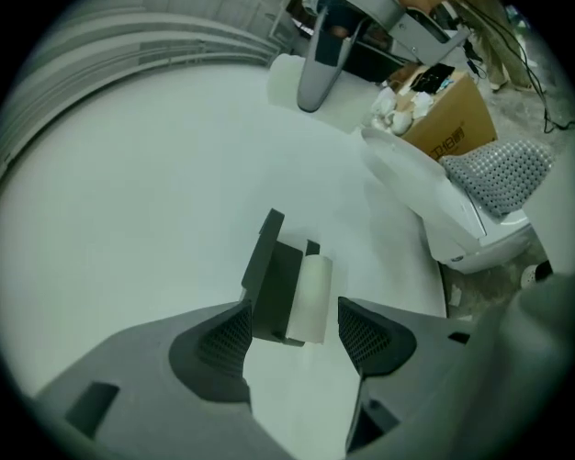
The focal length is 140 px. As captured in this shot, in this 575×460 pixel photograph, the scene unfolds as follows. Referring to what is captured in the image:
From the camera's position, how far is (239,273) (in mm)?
214

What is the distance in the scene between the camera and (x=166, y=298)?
0.507 ft

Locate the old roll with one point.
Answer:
(307, 297)

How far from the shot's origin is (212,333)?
1.77 inches

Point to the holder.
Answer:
[274,290]

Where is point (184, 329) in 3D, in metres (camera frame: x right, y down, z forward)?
(-0.042, 0.040, 0.041)

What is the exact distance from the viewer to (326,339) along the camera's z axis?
21.4cm

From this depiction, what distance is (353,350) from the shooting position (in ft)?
0.207

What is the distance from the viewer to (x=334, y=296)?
26.4 centimetres

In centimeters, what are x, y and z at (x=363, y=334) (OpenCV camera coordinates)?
(3.9, 5.4, 5.6)

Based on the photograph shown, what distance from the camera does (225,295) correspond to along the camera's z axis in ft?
0.627

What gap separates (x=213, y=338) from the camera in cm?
4.5
